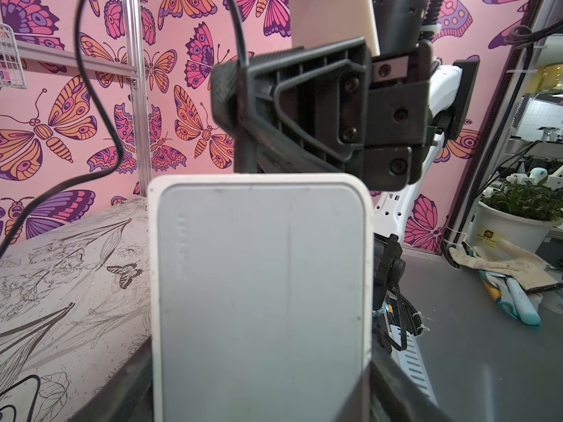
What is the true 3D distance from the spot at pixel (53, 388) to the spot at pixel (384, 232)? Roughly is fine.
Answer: Approximately 20 inches
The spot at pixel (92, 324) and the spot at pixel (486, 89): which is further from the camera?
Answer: The spot at pixel (486, 89)
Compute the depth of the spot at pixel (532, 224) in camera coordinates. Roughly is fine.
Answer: Approximately 26 inches
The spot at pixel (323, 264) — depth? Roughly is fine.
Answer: Approximately 3 inches
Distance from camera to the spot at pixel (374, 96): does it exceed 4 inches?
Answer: Yes
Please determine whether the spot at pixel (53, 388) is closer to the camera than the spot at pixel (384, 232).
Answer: Yes
